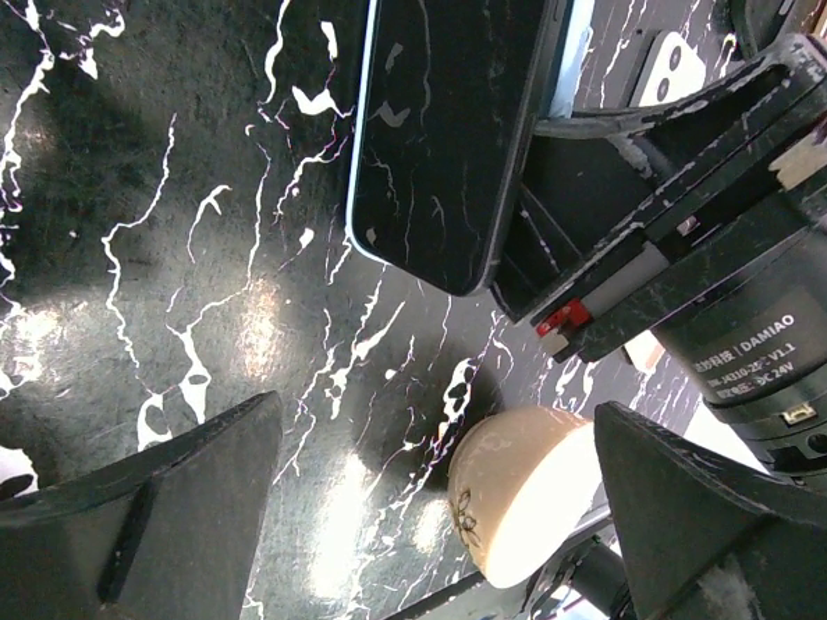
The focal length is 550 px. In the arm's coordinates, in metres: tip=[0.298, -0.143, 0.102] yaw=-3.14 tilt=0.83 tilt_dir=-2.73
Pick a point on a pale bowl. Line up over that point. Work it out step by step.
Pale bowl: at (522, 488)
Going straight down, the gripper lands at: (269, 294)
Offset right in the picture ≈ 0.090 m
Offset up in the picture ≈ -0.124 m
Picture right, in the arm's axes = (cos(yaw), sin(yaw)) = (cos(-3.14), sin(-3.14)) = (-1.000, -0.002)
Picture up, in the arm's axes = (-sin(yaw), cos(yaw)) = (0.002, -1.000)
Move = offset right × picture right + offset up × picture up = 0.090 × (-1.000, -0.002) + (-0.124) × (0.002, -1.000) = (-0.090, 0.124) m
Target = tip + move = (0.298, -0.143) + (-0.090, 0.124) = (0.208, -0.019) m
Length of the move = √((-0.090)² + 0.124²) = 0.153 m
Lined up before the move (within 0.02 m)? 0.153 ≥ 0.02, so no
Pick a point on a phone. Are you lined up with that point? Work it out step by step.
Phone: at (446, 140)
Going straight down, the gripper lands at: (269, 294)
Offset right in the picture ≈ 0.043 m
Offset up in the picture ≈ 0.058 m
Picture right, in the arm's axes = (cos(yaw), sin(yaw)) = (cos(-3.14), sin(-3.14)) = (-1.000, -0.002)
Picture up, in the arm's axes = (-sin(yaw), cos(yaw)) = (0.002, -1.000)
Move = offset right × picture right + offset up × picture up = 0.043 × (-1.000, -0.002) + 0.058 × (0.002, -1.000) = (-0.043, -0.058) m
Target = tip + move = (0.298, -0.143) + (-0.043, -0.058) = (0.255, -0.201) m
Length of the move = √((-0.043)² + (-0.058)²) = 0.072 m
Lined up (within 0.02 m)? 0.072 ≥ 0.02, so no
